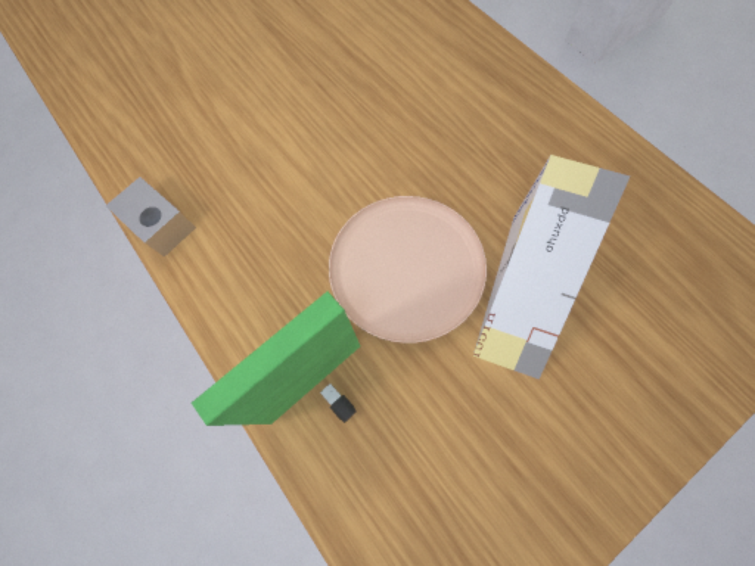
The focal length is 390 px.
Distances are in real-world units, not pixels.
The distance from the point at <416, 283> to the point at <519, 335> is 108 millimeters.
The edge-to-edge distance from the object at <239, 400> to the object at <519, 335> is 106 millimeters.
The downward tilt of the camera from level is 71°.
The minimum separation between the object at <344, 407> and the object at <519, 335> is 119 millimeters.
